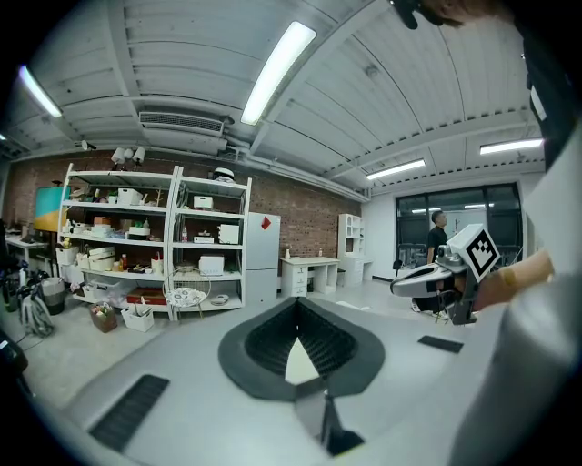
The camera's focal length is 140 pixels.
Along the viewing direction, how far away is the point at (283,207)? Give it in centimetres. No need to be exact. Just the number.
287
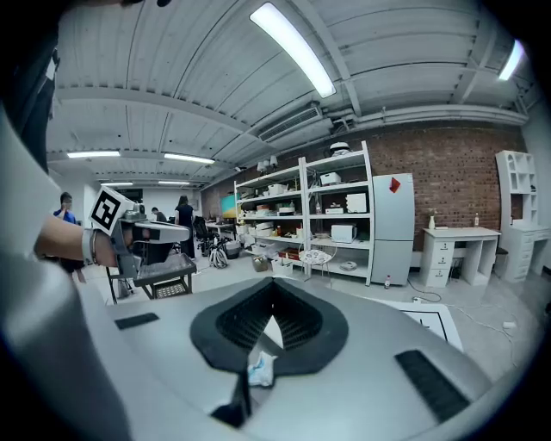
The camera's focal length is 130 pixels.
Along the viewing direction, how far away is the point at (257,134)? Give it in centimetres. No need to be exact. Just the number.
242
